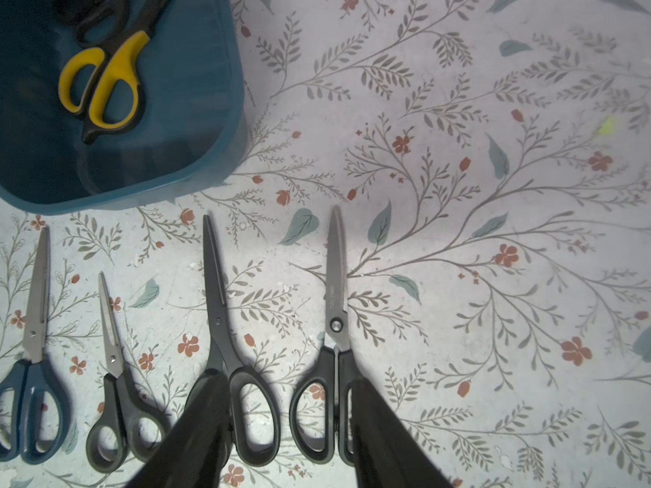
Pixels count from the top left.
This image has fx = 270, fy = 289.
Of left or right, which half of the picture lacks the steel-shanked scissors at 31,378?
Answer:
Right
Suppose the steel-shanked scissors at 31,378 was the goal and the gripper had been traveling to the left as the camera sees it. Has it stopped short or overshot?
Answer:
Stopped short
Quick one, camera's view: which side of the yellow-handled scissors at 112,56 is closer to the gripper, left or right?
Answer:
Right
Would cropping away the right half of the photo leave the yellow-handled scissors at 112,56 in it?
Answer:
Yes
